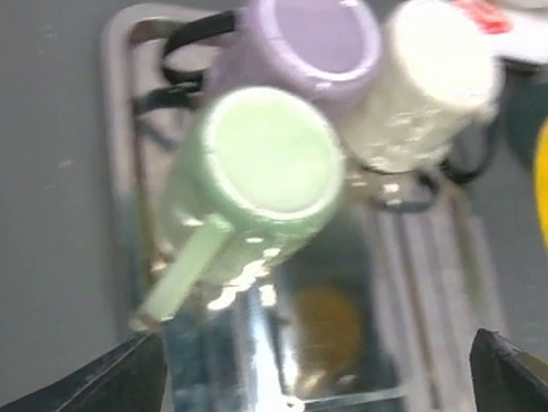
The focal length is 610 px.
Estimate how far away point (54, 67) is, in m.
0.355
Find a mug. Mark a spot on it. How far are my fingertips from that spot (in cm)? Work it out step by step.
Where the fingertips would meet: at (315, 348), depth ≈ 14.9 cm
Mug: at (257, 175), depth ≈ 28.6 cm
Ahead = object depth - fingertip depth = 28.6 - 14.9 = 13.7 cm
Right of the fingertips ≈ -2.6 cm
Down from the fingertips ≈ -6.4 cm
Straight-line distance = sqrt(ahead^2 + right^2 + down^2) = sqrt(13.7^2 + (-2.6)^2 + (-6.4)^2) = 15.3 cm
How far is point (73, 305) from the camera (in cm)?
32.1
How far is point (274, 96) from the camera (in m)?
0.303
